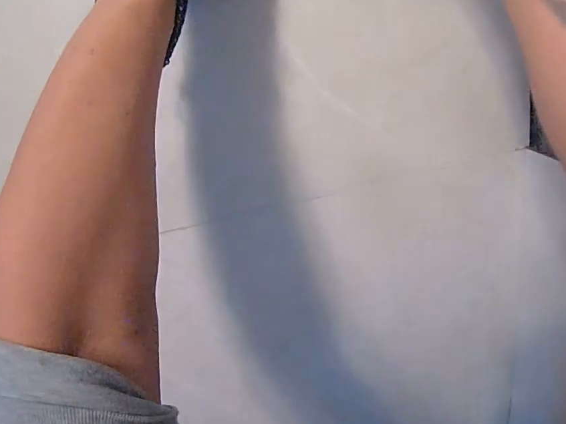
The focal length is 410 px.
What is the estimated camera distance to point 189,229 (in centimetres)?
34.6

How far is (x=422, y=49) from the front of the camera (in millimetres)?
345

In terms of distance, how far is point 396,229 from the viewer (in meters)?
0.407

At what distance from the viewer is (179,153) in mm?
322

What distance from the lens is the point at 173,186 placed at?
0.327 metres
